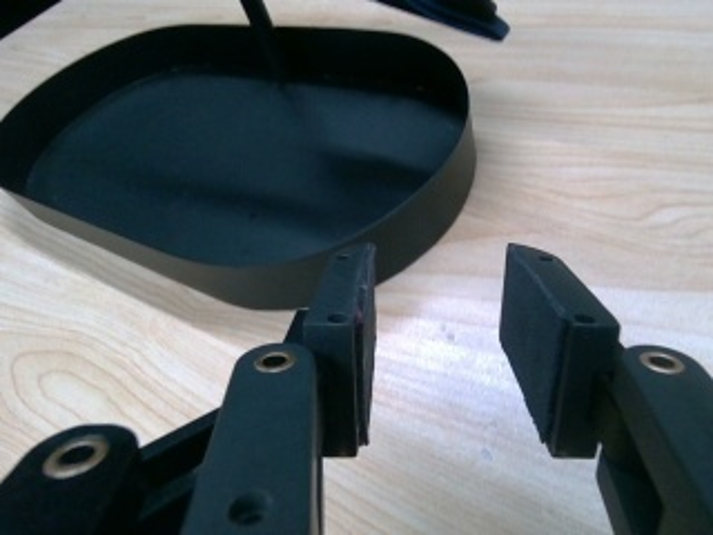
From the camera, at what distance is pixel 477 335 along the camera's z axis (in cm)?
16.3

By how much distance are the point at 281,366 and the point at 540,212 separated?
0.484ft

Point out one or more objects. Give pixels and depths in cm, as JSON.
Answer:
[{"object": "black oval tray", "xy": [435, 190], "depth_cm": 17.4}]

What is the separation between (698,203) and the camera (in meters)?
0.168

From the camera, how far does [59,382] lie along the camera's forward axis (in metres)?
0.206

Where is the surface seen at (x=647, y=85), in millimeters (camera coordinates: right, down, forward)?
(136, -85, 214)

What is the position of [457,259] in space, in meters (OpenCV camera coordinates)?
(0.040, -0.003, 0.185)

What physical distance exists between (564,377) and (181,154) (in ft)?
0.864

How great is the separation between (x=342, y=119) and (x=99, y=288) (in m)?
0.145

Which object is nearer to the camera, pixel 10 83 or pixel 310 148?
pixel 310 148

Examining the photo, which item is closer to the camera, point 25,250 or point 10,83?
point 25,250

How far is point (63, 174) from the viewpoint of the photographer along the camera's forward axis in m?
0.310

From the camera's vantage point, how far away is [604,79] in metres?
0.226

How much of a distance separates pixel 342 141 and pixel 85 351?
15.0cm

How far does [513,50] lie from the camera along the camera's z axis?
0.859 feet

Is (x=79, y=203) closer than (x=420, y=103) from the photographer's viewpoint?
No

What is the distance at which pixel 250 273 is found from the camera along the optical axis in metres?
0.175

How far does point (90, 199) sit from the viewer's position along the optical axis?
0.285 meters
